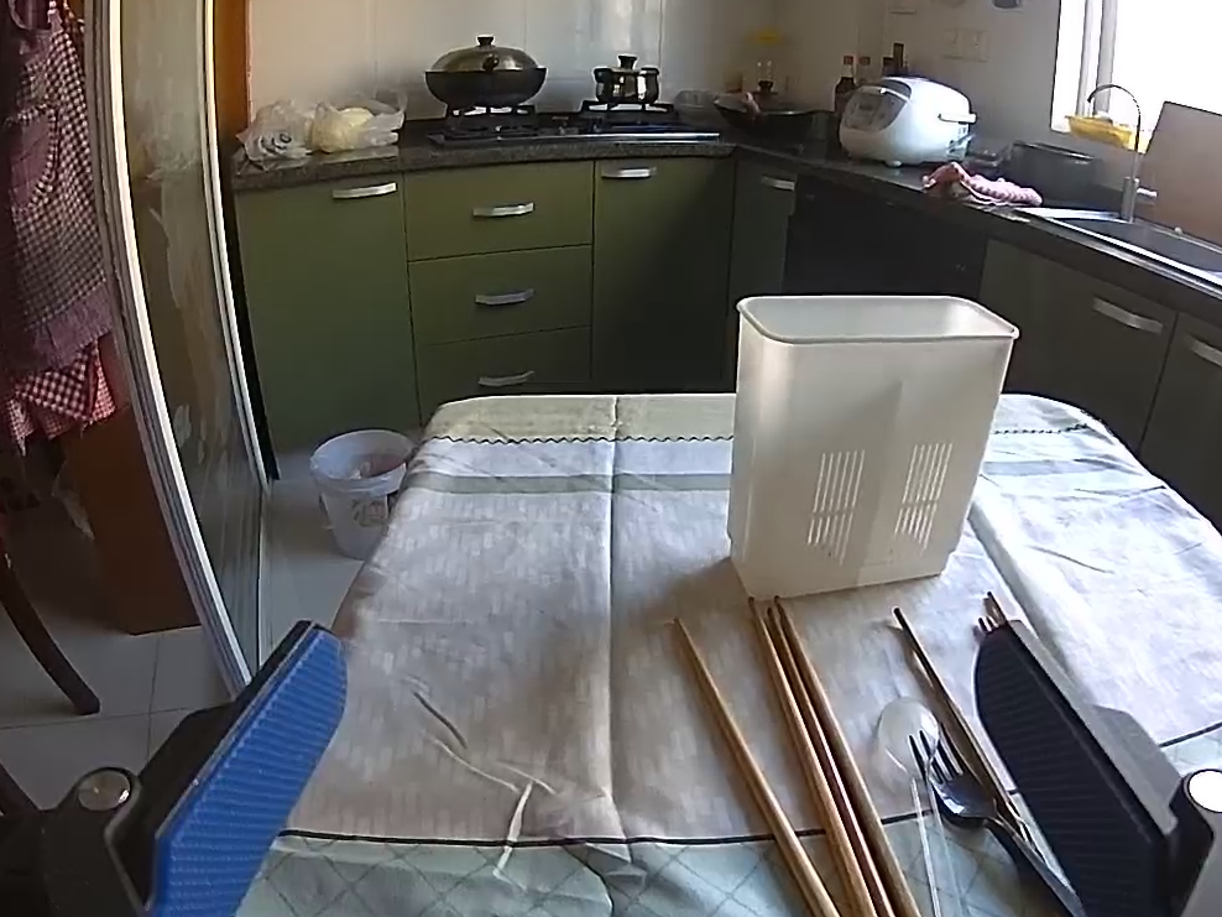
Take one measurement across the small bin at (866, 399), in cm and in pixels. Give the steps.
Physical size ≈ 16.3 cm
Opposite edges: (864, 585), (879, 295)
Apparent size = sqrt((879 - 864)^2 + (585 - 295)^2) = 290 px
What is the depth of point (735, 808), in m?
0.289
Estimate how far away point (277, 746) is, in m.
0.087
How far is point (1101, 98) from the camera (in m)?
1.505
